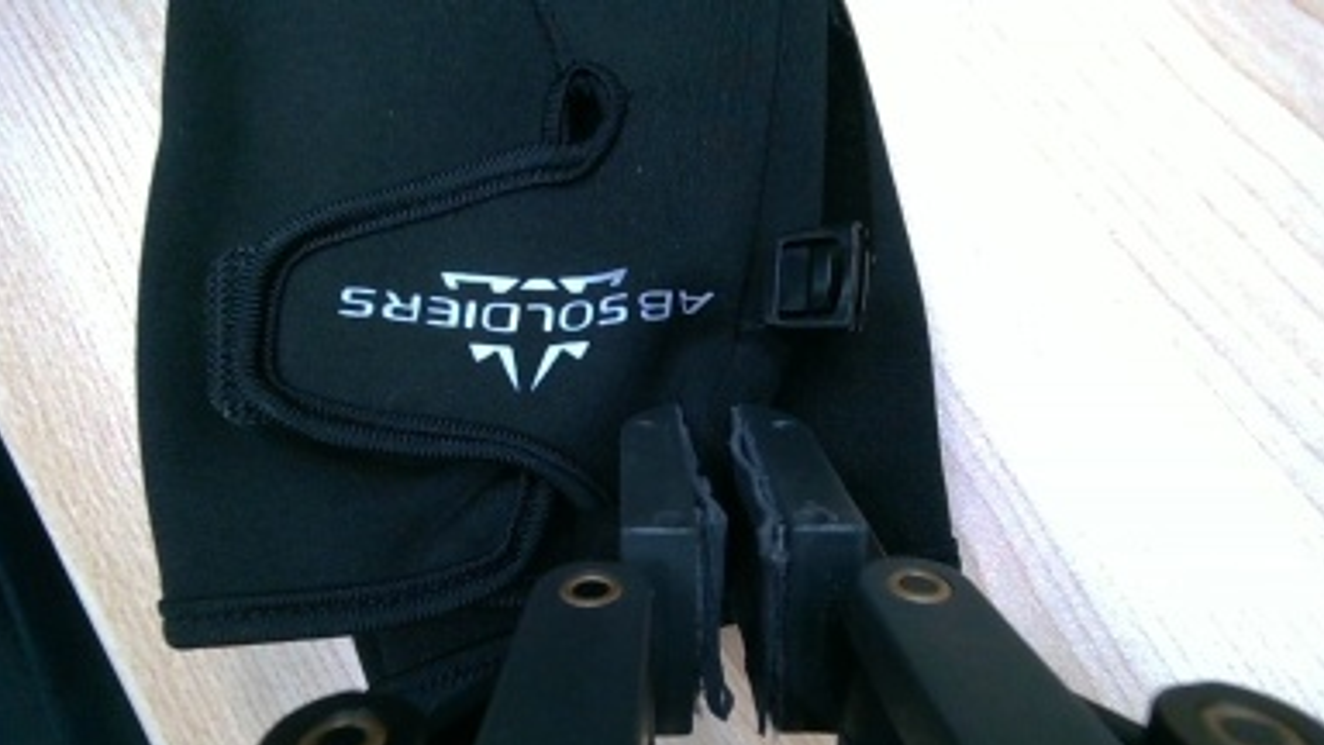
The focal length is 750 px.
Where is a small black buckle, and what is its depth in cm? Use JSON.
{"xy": [818, 298], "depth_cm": 8.7}
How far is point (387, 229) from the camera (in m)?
0.090
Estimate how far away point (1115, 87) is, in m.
0.127
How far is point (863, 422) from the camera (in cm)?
9.4
